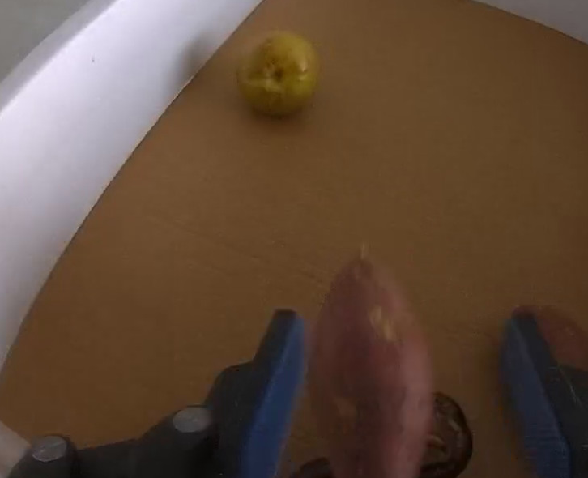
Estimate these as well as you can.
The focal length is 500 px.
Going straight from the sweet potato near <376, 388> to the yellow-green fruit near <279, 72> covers 7.9 inches.
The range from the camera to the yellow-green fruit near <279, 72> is 10.2 inches.
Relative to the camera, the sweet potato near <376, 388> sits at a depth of 4.0 inches.
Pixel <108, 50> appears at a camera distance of 8.1 inches.
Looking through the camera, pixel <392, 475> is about 4.0 inches away.
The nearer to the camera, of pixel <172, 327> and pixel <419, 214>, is pixel <172, 327>.
